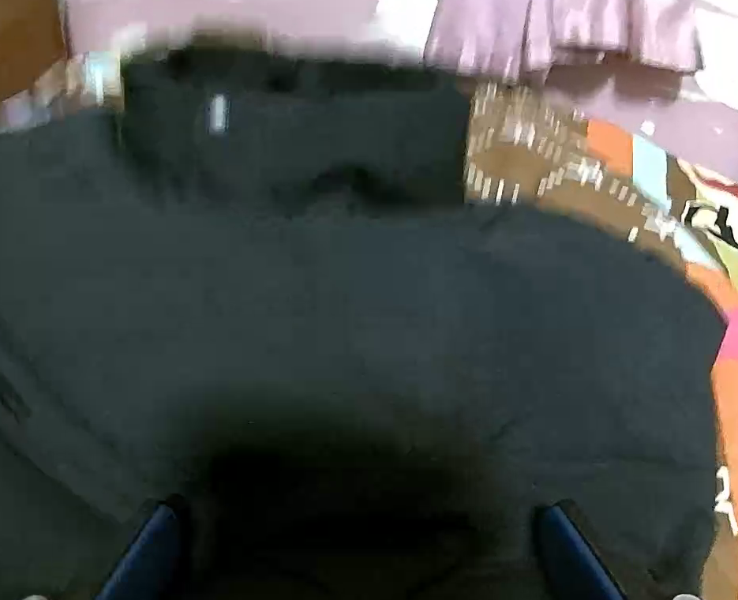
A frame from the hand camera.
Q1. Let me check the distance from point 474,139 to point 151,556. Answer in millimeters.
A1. about 357 mm

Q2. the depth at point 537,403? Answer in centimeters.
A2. about 13.7 cm

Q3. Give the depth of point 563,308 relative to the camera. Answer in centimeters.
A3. about 17.0 cm

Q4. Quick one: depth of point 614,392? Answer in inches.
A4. about 5.5 in

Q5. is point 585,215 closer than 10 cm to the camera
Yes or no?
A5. no

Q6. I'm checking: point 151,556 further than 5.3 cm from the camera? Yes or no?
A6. yes

